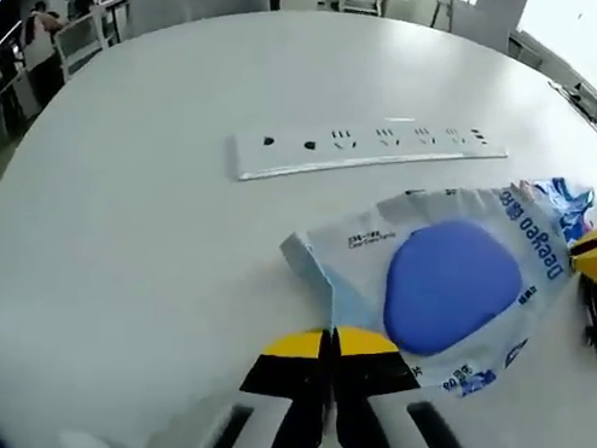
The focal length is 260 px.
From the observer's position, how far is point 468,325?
11.2 cm

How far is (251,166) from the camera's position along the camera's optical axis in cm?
18.2

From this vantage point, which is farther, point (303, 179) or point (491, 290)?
point (303, 179)

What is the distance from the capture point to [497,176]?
0.628 ft

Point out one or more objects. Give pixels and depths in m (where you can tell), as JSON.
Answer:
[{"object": "power strip", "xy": [364, 146], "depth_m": 0.198}, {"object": "white desk", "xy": [179, 243], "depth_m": 0.149}, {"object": "clear packet", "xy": [354, 267]}]

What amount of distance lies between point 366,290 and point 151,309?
12.3cm

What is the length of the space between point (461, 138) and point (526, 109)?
0.999ft

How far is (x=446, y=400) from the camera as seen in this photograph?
0.155 ft

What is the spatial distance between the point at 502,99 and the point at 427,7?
3.076 metres

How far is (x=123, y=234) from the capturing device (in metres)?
0.150

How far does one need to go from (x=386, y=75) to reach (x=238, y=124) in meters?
0.209

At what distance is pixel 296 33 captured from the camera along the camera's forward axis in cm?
36.4

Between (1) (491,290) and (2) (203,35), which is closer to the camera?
(1) (491,290)

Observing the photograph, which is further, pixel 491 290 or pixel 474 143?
pixel 474 143

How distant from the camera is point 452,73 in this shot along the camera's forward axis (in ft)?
1.066

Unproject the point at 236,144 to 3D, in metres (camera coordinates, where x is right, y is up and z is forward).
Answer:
(-0.051, 0.064, 0.195)

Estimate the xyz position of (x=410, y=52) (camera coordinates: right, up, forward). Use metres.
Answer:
(0.193, 0.312, 0.352)

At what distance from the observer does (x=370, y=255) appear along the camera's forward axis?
136mm
